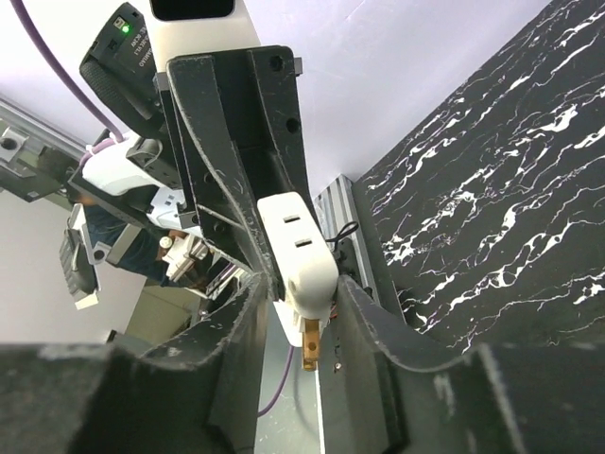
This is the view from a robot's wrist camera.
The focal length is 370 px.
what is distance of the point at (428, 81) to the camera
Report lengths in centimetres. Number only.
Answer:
71.0
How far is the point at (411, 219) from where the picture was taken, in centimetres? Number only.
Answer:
57.6
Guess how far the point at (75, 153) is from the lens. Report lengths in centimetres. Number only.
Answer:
75.8
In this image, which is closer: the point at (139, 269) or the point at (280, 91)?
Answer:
point at (280, 91)
